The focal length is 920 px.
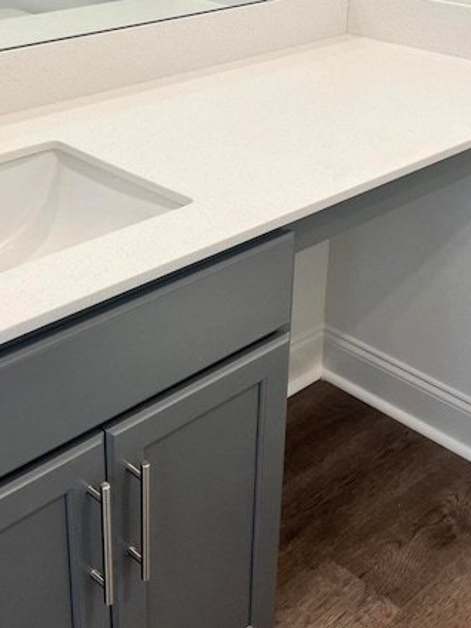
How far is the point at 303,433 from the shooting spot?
2197 mm

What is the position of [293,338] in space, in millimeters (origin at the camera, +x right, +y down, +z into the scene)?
(140, 58, 2278)

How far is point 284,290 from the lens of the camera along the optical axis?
1216 mm

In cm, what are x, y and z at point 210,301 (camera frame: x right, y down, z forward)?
(-3, -2, 111)

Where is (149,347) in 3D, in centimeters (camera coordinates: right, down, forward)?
(-10, 4, 107)

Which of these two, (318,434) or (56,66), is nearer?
(56,66)

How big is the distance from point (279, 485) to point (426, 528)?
0.66 meters

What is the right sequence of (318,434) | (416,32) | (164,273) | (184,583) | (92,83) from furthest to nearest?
(318,434), (416,32), (92,83), (184,583), (164,273)

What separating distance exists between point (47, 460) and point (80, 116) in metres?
0.64

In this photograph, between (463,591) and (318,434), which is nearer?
(463,591)

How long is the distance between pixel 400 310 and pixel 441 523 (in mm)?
481

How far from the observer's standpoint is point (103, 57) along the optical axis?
1.54 m

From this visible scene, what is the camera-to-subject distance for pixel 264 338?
125 centimetres

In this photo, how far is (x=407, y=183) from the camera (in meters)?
1.40

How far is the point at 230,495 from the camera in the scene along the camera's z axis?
1.30 meters

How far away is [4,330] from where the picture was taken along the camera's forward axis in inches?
34.8

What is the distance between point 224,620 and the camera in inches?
55.5

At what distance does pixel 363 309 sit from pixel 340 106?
81cm

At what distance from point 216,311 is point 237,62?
0.79 meters

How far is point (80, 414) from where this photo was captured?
1024mm

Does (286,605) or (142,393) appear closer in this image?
(142,393)

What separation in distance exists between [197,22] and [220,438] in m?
0.82

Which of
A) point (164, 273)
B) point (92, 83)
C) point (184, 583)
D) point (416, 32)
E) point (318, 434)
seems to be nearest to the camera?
point (164, 273)
